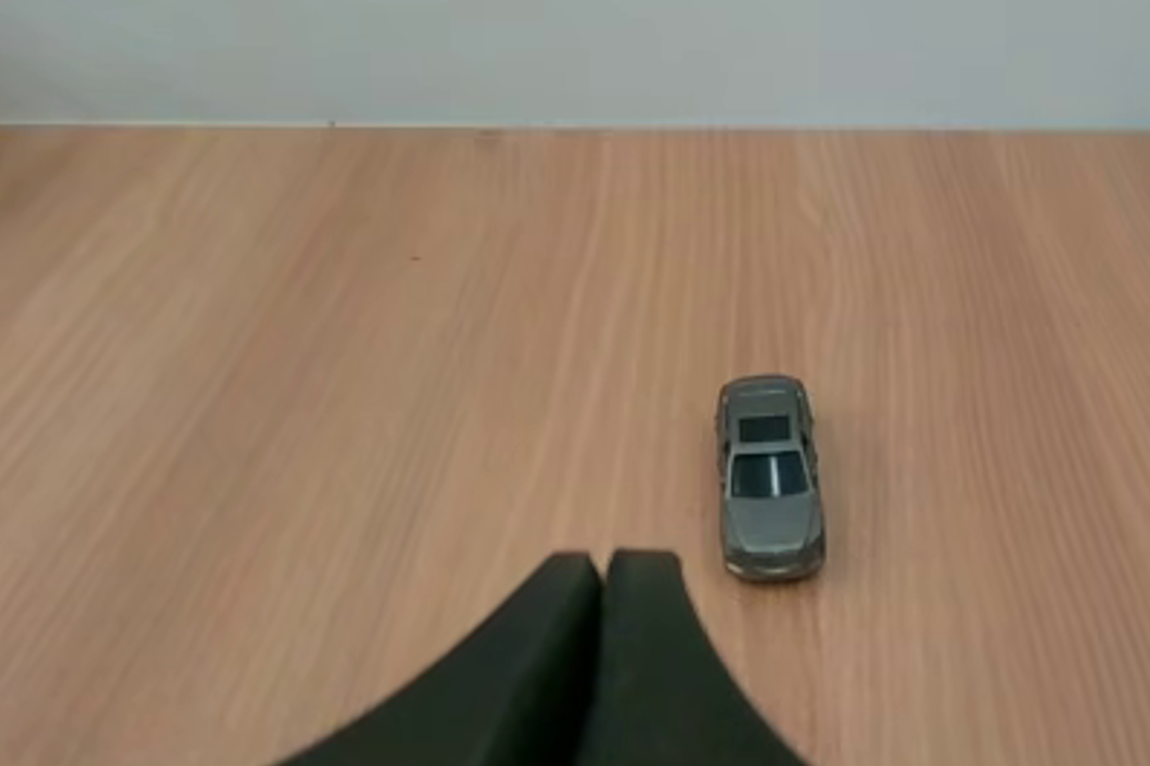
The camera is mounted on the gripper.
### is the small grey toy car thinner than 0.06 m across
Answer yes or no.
Yes

